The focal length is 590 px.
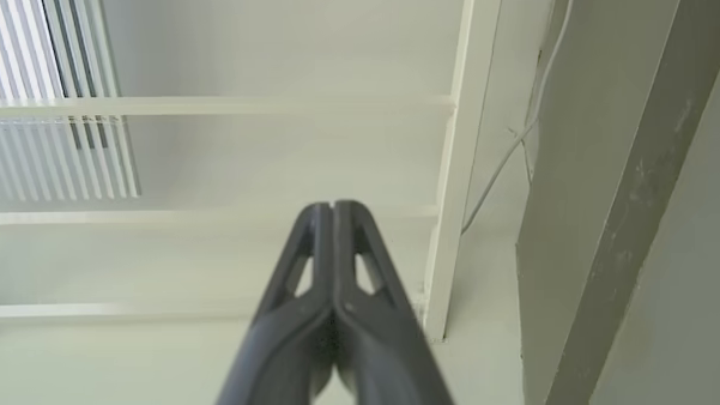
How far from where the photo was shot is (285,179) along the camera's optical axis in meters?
1.104

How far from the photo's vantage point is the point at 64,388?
0.988m

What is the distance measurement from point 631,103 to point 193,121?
698 mm

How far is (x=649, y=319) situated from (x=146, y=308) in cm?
78.0

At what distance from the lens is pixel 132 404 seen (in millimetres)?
999

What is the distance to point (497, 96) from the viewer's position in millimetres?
1051

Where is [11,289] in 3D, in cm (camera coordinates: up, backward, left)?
(-15.6, -101.4, 62.3)

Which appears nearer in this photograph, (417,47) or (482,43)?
(482,43)

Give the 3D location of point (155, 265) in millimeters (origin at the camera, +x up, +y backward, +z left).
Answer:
(-113, -1046, 369)

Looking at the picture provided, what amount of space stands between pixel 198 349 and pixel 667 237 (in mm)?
751

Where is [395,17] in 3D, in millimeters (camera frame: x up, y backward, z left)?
(312, -981, -61)

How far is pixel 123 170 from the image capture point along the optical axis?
38.39 inches

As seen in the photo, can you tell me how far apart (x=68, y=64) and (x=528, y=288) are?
0.838 metres

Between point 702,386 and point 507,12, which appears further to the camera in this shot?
point 507,12

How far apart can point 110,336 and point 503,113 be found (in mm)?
800

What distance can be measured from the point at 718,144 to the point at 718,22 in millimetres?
136

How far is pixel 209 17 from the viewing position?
3.091 ft

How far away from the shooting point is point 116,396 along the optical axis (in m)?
0.998

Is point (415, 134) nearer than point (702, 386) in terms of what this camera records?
No

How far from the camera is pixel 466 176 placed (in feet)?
2.936

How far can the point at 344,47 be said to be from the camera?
994mm
